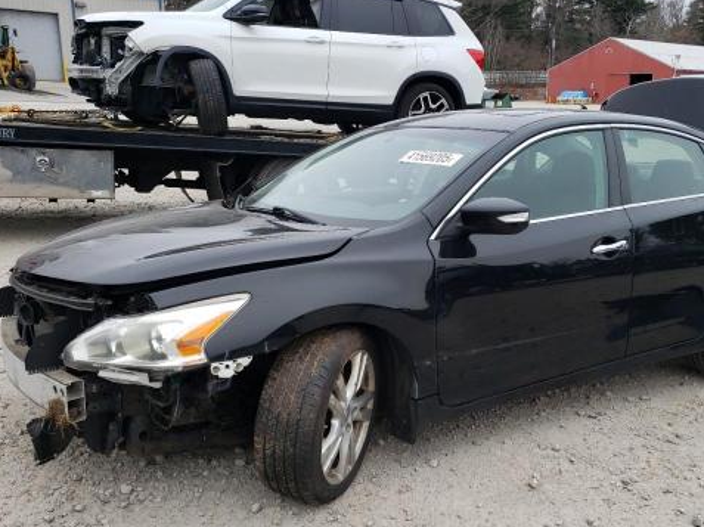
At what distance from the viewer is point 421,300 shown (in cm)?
318

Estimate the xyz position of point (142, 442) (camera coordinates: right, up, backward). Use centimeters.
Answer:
(-77, -66, -295)

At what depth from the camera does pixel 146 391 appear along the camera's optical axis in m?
2.81

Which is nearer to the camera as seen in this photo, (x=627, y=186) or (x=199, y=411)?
(x=199, y=411)

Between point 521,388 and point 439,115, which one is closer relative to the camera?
point 521,388

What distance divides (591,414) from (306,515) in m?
1.81

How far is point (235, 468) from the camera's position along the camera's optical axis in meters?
3.39

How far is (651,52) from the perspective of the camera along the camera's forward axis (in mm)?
59907

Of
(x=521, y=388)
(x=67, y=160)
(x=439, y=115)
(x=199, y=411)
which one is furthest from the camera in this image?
(x=67, y=160)

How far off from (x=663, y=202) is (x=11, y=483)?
3.39 m

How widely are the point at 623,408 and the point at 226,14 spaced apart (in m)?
5.71

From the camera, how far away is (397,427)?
331 cm

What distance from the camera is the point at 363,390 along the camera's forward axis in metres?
3.22

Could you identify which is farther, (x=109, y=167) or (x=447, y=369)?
(x=109, y=167)

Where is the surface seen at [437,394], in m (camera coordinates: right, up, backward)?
(0.36, -0.55, -3.28)

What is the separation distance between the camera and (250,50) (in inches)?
319

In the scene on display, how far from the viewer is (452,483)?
11.0 ft

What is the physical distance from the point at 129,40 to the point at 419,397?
223 inches

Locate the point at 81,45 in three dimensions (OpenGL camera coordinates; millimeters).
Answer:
(-2748, 2225, -8322)

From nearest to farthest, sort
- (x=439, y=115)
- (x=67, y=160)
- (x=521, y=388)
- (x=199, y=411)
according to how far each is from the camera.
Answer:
(x=199, y=411) < (x=521, y=388) < (x=439, y=115) < (x=67, y=160)

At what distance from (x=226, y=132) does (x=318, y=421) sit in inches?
224

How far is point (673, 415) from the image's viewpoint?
4.13 m

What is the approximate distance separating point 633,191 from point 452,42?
554 cm
